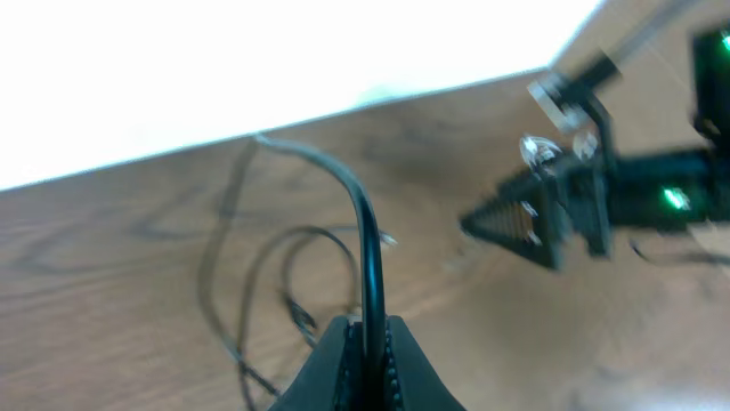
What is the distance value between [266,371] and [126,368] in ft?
0.46

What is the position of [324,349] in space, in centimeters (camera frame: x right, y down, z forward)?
(-0.9, 2.9, 7.3)

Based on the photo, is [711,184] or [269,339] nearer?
[711,184]

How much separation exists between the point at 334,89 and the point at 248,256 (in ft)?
0.93

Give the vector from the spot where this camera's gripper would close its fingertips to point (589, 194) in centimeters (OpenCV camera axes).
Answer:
(14.9, -4.1, 15.1)

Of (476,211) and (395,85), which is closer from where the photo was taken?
(476,211)

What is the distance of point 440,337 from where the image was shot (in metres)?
0.49

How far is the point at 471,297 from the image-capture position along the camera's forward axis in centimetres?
52.7

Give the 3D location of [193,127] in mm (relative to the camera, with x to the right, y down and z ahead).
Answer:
(-233, -105, 493)

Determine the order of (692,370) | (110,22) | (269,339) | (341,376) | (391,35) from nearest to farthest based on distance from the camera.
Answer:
(341,376) → (110,22) → (269,339) → (391,35) → (692,370)

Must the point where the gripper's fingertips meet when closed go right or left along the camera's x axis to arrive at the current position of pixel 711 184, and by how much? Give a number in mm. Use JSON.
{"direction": "right", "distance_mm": 210}

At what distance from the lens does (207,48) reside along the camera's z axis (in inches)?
15.84

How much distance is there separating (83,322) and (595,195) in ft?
1.61

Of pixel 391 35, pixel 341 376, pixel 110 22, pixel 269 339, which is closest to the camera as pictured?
pixel 341 376

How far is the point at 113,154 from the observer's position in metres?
0.47

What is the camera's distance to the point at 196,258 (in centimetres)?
44.9

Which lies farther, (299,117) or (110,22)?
(299,117)

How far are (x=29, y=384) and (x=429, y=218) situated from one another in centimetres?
49.7

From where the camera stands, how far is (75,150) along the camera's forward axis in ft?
1.42

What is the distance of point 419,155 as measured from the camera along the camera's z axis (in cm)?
62.8

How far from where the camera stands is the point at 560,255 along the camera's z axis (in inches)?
9.76

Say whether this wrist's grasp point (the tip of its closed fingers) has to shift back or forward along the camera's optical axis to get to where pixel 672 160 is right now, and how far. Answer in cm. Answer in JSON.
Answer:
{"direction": "forward", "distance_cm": 14.6}

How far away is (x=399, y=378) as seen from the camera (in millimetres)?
64

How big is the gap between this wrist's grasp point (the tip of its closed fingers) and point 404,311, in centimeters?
41.2

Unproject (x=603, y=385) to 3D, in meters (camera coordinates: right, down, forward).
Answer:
(0.333, 0.253, 0.517)

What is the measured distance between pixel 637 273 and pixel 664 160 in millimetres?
498

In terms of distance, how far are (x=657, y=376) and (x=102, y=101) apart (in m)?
0.82
